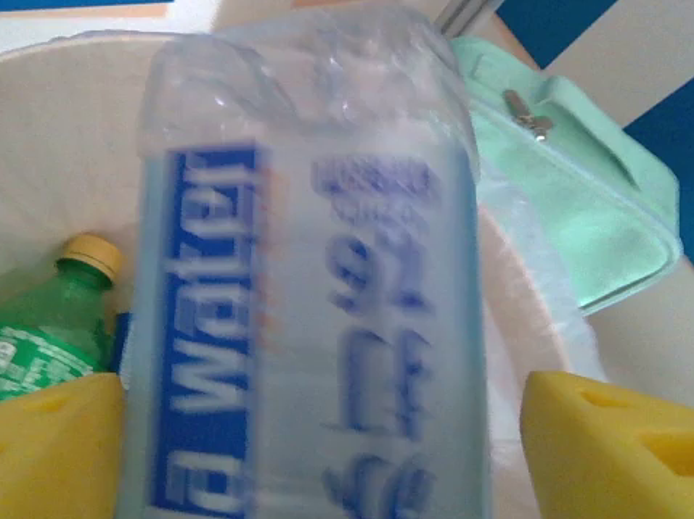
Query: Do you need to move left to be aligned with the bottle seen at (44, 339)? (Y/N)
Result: Y
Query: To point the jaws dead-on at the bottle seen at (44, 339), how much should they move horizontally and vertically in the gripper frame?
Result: Left by 12.6 cm, down by 10.2 cm
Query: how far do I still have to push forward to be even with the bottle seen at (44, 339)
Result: About 13.4 cm
